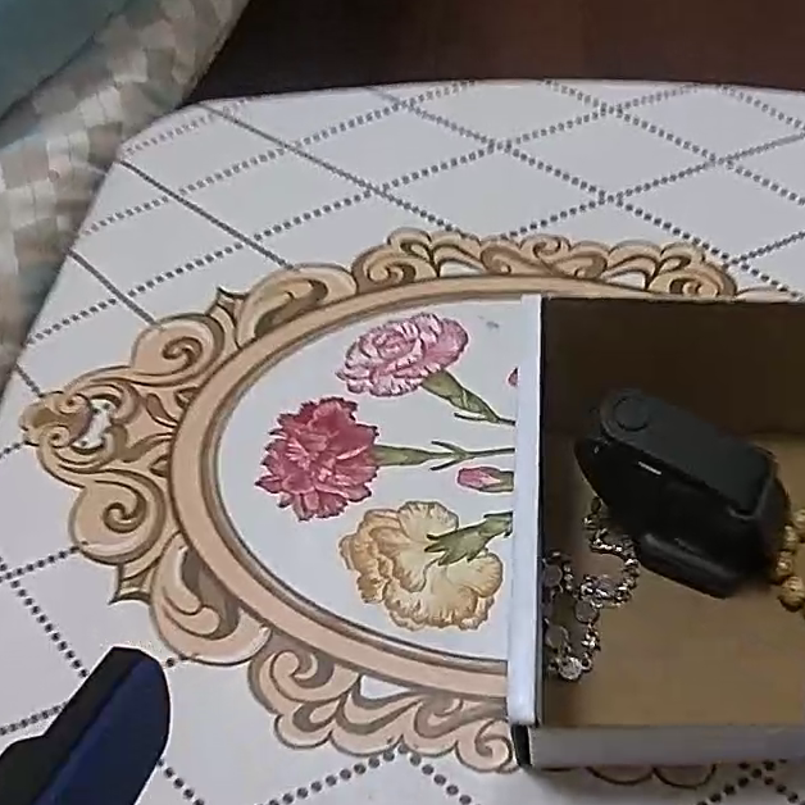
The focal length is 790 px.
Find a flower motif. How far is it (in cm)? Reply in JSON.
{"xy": [398, 546], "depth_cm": 25.4}
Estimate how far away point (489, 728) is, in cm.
22.2
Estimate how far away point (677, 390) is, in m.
0.244
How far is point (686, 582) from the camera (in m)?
0.239
